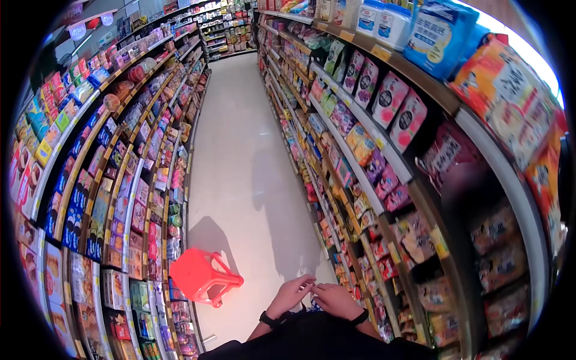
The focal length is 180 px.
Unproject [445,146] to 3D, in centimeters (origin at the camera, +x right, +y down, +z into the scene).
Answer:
(44.2, -10.0, 38.8)

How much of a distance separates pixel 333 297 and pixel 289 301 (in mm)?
118

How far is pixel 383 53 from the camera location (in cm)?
40.2

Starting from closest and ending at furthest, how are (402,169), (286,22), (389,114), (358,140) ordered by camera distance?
1. (402,169)
2. (389,114)
3. (358,140)
4. (286,22)

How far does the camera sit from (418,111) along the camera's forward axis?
0.41 meters

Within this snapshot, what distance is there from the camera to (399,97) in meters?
0.49

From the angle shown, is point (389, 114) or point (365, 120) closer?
point (389, 114)

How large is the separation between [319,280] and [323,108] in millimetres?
1286

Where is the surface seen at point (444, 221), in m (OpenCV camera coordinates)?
(0.509, 0.137, 0.448)

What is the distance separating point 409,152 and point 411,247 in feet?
1.11

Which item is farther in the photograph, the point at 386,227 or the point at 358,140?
the point at 358,140

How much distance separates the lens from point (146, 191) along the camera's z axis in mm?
1105

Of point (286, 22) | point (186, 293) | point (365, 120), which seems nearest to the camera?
point (365, 120)

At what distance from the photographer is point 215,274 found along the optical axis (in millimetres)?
1040

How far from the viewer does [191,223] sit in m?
1.75

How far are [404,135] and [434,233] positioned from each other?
12.07 inches

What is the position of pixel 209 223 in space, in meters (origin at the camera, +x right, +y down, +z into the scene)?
(-0.863, 0.440, 1.744)

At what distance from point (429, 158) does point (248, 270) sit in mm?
1529

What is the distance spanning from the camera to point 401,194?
22.54 inches

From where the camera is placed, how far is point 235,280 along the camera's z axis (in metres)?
1.36

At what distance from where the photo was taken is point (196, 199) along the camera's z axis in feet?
6.38

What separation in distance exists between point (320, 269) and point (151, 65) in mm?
2617

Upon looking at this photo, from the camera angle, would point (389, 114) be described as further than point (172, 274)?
No
